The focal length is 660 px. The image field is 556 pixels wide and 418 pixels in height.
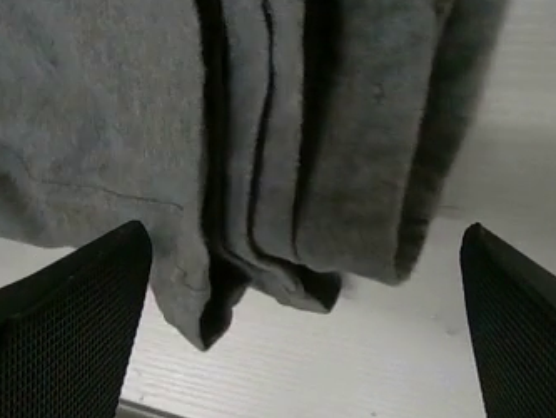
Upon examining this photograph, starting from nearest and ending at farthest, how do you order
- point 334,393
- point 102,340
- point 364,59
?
point 102,340, point 364,59, point 334,393

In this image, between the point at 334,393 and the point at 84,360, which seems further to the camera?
the point at 334,393

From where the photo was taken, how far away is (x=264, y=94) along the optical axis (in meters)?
0.174

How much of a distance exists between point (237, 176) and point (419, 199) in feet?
0.191

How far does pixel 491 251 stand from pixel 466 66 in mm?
101

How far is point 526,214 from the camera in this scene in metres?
0.223

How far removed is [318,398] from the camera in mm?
317

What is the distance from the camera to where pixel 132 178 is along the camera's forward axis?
0.788 feet

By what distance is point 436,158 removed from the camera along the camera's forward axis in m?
0.212

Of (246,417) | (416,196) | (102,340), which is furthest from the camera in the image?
(246,417)

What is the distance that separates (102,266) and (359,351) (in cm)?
18.9

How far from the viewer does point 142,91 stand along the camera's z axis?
0.215 m

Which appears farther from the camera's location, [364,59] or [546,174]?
[546,174]

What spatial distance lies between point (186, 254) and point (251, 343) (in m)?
0.116

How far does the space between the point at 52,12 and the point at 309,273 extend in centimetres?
13.0

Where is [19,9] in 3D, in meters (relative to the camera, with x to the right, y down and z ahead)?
(-0.090, -0.070, 0.231)

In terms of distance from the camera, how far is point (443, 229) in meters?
0.241

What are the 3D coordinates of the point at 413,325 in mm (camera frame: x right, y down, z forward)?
(56, 48, 270)

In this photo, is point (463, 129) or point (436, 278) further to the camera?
point (436, 278)

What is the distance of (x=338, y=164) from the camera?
18.7cm

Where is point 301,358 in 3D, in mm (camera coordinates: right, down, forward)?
(11, 69, 308)

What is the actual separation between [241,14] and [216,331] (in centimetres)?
11.5

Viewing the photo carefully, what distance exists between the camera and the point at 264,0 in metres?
0.158
